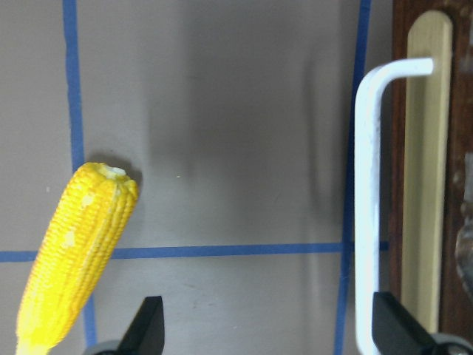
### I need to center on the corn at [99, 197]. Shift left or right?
Left

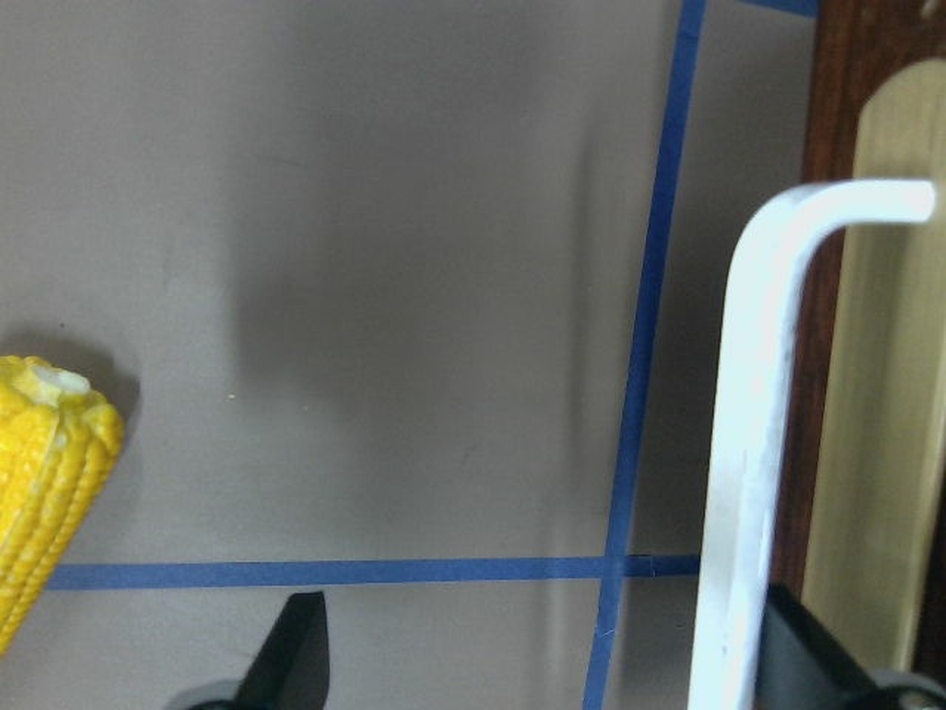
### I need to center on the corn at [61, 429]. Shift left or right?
Left

